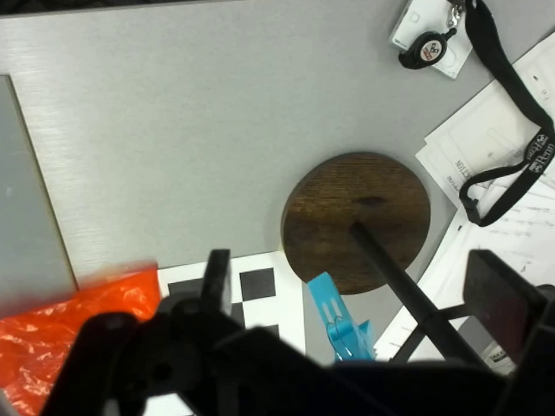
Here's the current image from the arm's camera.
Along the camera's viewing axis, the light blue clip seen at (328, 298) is 37.5 cm out.
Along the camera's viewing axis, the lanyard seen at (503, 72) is 43.3 cm out.
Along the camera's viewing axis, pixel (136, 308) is 47.3 cm out.
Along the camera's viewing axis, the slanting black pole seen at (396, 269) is 37.9 cm out.
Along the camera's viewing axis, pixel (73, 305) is 45.4 cm out.
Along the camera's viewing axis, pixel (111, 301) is 46.1 cm out.
